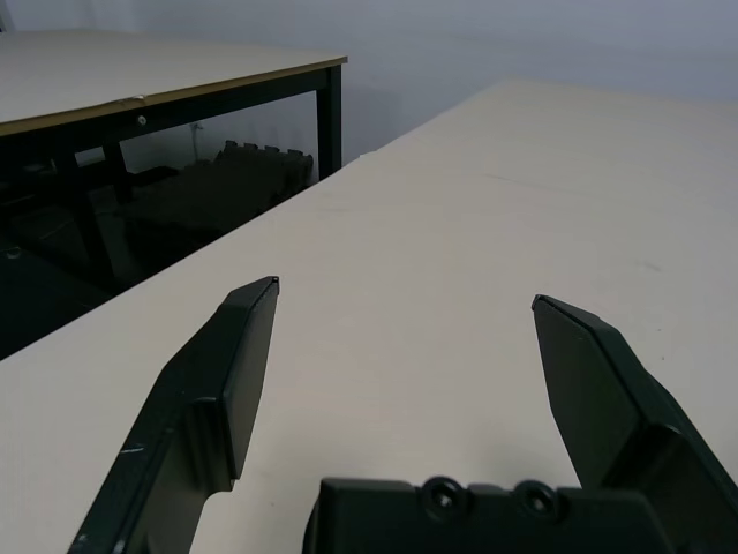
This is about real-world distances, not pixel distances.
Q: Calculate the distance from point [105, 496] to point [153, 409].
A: Approximately 1.6 cm.
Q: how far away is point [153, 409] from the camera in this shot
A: It's 7.4 cm away.
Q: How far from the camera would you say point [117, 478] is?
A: Point [117, 478] sits about 6.3 cm away.
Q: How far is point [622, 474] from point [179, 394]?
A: About 8.1 cm apart.
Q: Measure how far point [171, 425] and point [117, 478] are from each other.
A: approx 1.0 cm
